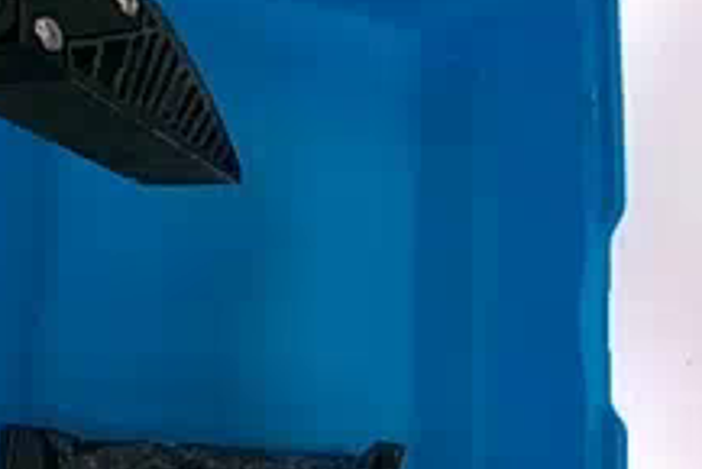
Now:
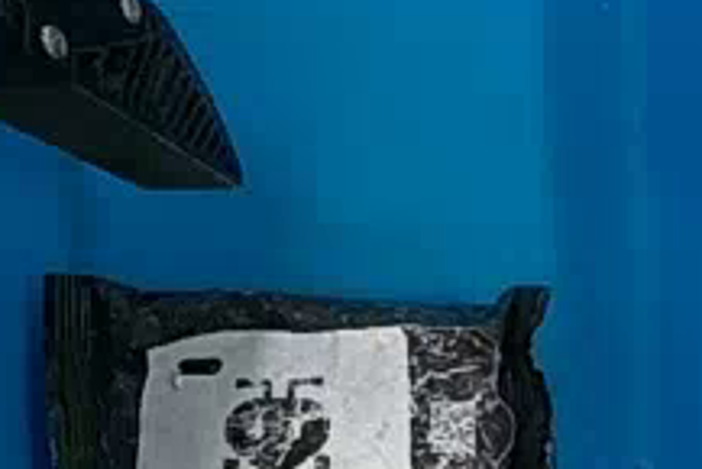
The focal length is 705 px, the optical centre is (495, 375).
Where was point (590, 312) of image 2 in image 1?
[437, 458]
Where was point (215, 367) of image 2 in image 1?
out of view
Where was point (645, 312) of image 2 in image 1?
[479, 459]
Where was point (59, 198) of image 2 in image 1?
[19, 358]
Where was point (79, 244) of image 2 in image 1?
[30, 394]
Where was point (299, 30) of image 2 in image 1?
[227, 234]
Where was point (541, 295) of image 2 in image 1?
[397, 452]
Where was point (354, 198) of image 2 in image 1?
[259, 365]
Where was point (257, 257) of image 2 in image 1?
[177, 409]
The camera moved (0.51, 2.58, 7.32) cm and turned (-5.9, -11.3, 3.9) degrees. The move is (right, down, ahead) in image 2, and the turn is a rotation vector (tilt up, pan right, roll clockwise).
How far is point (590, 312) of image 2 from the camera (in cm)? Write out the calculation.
Same point in image 1: (437, 458)
Lens distortion: small
Corrected for the turn = (437, 458) rotated by (5.9, 11.3, -3.9) degrees = (580, 384)
Disparity in y = 384 − 312 = 72 px
Pixels from centre = 384 − 375 = 9 px
Depth = (focal length × move down − pixels from centre × move ahead) / disparity = (705 × 2.58 − 9 × 7.32) / 72 = (1818.9 − 65.88) / 72 = 1753.02 / 72 = 24.3 cm
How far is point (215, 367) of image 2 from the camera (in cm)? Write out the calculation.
Same point in image 1: out of view, so can't triangulate
Depth ≈ 17.5 cm
